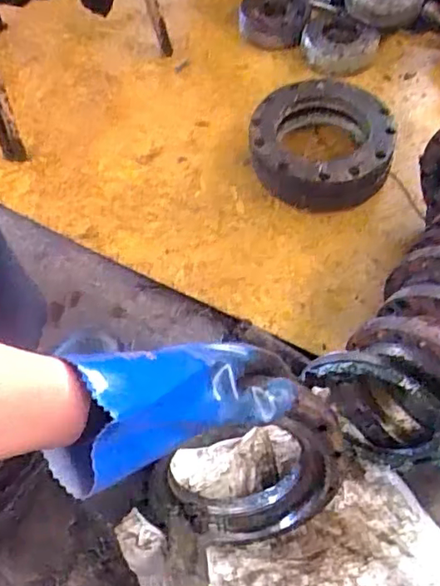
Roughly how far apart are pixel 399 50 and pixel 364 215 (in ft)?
1.152

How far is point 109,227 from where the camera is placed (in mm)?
791

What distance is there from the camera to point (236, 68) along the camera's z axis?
960 mm

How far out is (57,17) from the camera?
0.978 m

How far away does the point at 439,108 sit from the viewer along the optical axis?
885 mm

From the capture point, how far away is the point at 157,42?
0.958 metres

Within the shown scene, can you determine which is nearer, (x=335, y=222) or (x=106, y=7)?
(x=335, y=222)

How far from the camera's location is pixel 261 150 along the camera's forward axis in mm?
781

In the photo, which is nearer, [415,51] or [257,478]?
[257,478]

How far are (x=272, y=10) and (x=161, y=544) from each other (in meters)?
0.872

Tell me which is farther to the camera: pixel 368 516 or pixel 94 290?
pixel 94 290

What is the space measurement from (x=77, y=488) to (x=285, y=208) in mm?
533

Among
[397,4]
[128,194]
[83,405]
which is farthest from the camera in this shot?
[397,4]

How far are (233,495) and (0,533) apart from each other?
24.6 centimetres

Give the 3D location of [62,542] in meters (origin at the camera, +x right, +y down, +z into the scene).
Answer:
(-0.164, 0.260, 0.592)

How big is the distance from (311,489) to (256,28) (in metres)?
0.789

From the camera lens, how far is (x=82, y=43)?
3.269 ft

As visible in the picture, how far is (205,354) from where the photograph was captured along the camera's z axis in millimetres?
442

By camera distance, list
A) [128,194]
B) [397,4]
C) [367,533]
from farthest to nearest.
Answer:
[397,4] > [128,194] > [367,533]

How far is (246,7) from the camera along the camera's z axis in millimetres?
985

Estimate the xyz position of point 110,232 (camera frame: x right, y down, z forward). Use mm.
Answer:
(-154, -85, 786)

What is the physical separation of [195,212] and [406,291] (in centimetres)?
34.9

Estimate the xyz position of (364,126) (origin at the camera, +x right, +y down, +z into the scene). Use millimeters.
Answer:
(217, -250, 842)
